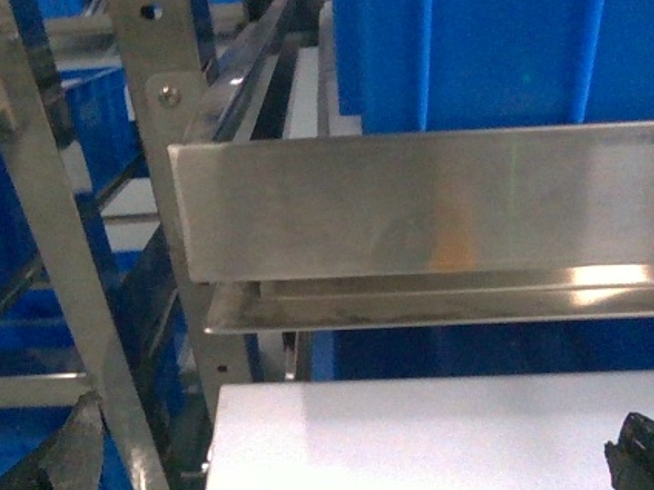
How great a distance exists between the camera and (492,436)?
351mm

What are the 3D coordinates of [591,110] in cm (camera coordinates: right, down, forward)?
(11.2, -5.7, 27.3)

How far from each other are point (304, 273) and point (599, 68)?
15.3cm

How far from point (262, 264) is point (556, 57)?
6.06 inches

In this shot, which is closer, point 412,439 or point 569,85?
point 569,85

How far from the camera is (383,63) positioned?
0.265 meters

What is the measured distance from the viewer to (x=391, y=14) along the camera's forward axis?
25.6 cm

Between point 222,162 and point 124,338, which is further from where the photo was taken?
point 124,338

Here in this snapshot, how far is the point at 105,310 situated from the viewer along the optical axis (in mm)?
455

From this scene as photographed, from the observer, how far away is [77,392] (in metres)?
0.506

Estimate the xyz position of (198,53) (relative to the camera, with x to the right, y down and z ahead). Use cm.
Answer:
(-7.7, -11.4, 37.5)

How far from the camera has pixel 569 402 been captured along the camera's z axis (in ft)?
1.212

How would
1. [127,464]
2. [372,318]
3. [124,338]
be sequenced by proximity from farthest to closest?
[127,464] → [124,338] → [372,318]

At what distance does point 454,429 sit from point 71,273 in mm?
285

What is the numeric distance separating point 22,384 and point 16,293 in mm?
194

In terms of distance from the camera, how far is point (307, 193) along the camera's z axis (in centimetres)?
27.9

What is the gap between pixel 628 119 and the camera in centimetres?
27.6
